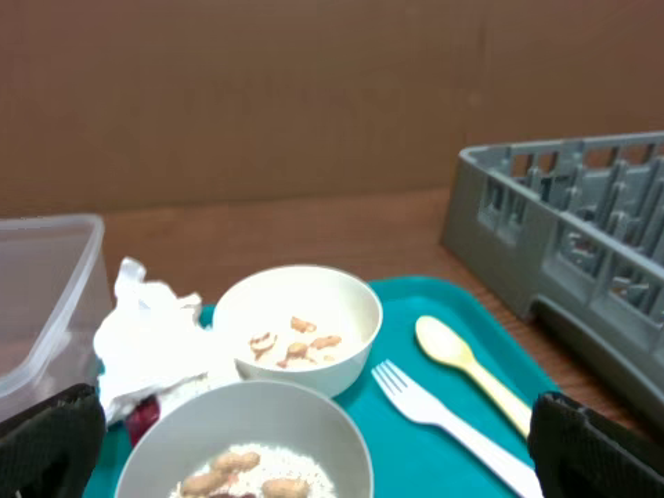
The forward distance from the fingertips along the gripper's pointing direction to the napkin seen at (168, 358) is 14 cm.
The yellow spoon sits 27 cm from the gripper's fingertips.
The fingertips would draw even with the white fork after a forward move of 15 cm.
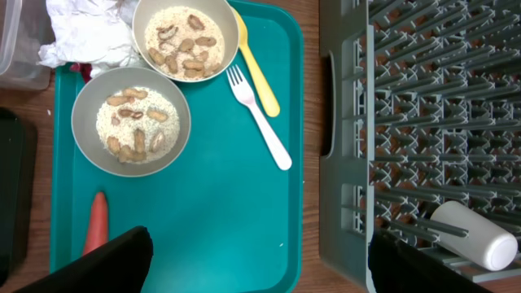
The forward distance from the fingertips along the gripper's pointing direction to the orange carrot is 16 cm.
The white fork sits 29 cm from the gripper's fingertips.
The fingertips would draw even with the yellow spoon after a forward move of 29 cm.
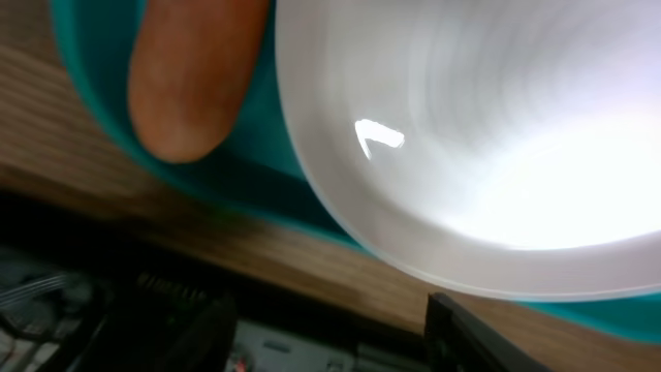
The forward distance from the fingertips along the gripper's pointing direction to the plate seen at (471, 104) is 4 cm.
